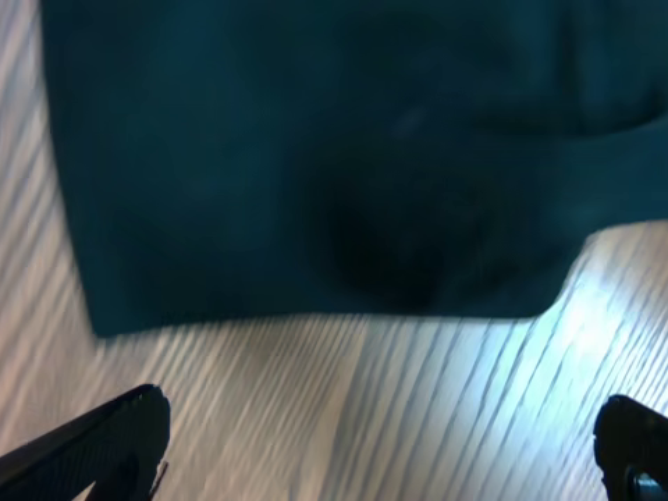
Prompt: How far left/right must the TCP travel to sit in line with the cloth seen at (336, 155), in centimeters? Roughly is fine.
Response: left: 2 centimeters

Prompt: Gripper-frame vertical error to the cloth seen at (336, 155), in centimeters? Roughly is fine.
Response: up: 3 centimeters

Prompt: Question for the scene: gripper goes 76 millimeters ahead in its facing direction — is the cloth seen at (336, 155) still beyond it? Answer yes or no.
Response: yes

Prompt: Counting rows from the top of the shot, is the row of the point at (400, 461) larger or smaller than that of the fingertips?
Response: larger

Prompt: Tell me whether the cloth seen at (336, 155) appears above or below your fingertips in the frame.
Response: above

